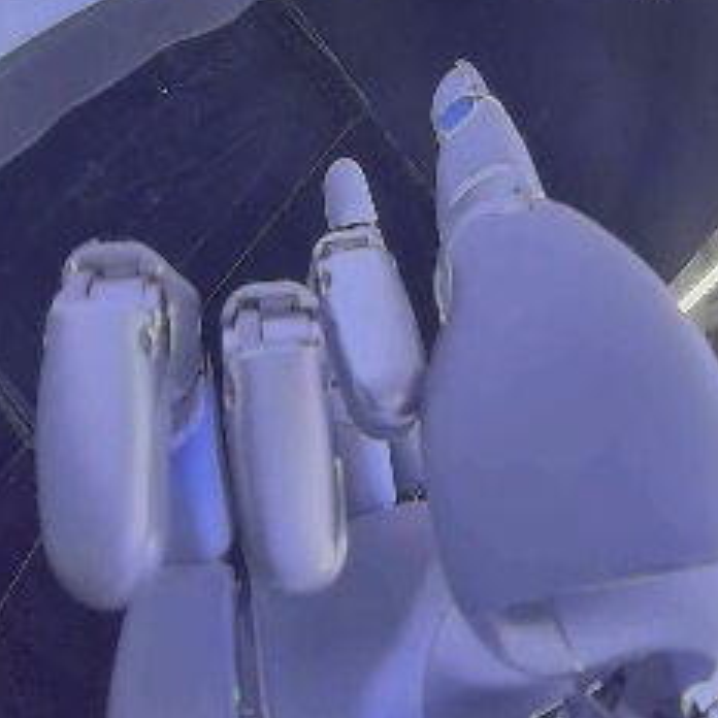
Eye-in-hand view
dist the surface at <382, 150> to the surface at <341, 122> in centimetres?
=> 9.3
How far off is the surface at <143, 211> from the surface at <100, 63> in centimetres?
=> 36.6
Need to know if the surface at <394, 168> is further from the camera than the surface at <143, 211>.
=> Yep.
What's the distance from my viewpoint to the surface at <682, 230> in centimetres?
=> 88.5
